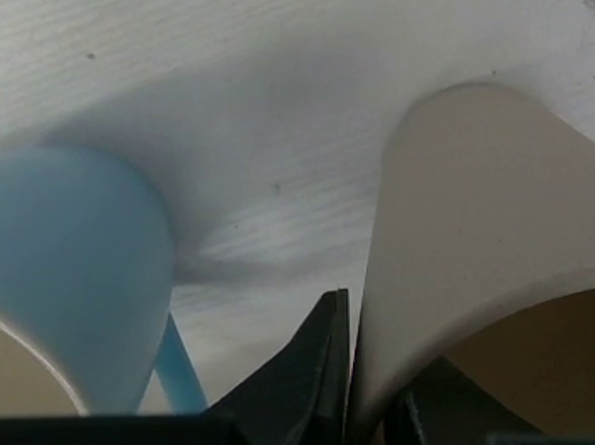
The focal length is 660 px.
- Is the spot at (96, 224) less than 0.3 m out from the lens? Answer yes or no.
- Yes.
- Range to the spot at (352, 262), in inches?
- Estimated at 9.3 in.
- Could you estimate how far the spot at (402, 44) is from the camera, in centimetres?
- 20.1 cm from the camera.
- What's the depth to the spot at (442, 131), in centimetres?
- Estimated at 17.2 cm.
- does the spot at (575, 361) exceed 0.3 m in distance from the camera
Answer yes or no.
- No.
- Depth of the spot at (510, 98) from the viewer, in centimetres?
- Close to 18.9 cm.
